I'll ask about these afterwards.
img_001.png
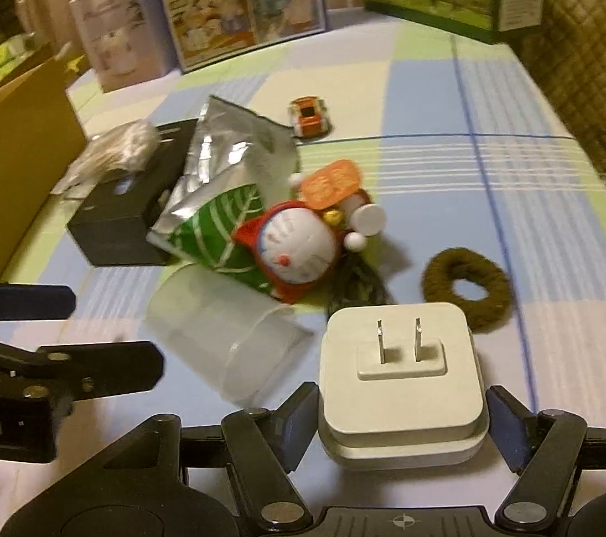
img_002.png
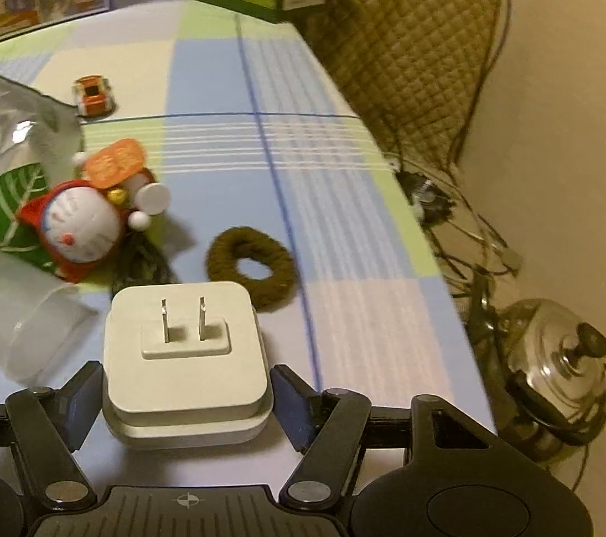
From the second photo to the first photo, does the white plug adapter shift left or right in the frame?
right
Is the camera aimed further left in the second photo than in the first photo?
no
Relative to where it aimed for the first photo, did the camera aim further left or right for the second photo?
right
